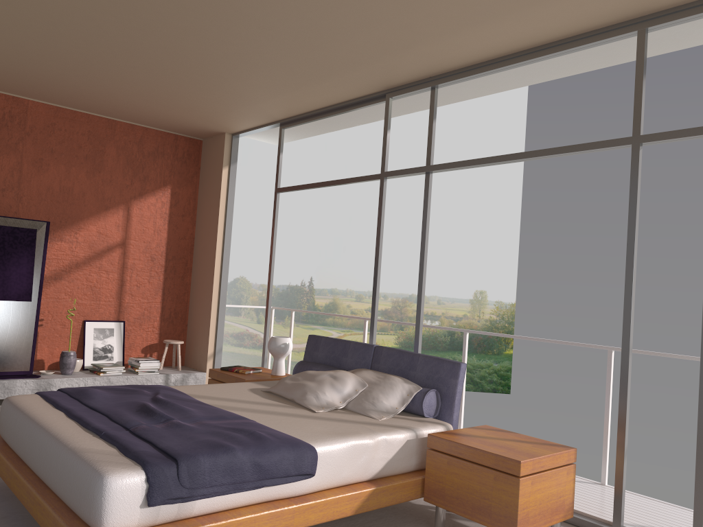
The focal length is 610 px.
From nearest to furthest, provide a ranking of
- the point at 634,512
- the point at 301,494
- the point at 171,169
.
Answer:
the point at 301,494
the point at 634,512
the point at 171,169

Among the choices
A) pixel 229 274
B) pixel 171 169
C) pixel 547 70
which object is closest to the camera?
pixel 547 70

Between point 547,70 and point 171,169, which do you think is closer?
point 547,70

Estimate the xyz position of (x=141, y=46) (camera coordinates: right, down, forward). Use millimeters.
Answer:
(-1649, -1703, 4772)

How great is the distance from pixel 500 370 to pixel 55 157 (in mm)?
20630

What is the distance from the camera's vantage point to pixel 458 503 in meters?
3.34

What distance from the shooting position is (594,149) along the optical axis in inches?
154

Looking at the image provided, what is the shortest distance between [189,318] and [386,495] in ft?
15.9

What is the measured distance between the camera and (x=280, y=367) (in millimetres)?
5390

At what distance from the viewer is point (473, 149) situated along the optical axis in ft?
80.8

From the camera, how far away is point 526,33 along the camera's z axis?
4073mm

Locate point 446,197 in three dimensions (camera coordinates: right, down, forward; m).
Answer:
(3.83, -2.67, 24.51)

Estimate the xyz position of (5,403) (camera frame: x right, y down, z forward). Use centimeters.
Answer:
(-209, 85, 369)

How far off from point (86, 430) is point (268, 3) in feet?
9.05

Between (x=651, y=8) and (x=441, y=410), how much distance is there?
2797 millimetres

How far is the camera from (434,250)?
24.4m

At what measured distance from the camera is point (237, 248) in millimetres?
24169

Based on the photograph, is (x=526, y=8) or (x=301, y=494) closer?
(x=301, y=494)

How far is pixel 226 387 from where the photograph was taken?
4600 millimetres

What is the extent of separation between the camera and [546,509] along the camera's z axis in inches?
127

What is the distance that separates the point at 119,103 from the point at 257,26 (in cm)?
283

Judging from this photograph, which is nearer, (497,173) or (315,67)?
(315,67)

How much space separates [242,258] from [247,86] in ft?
62.2
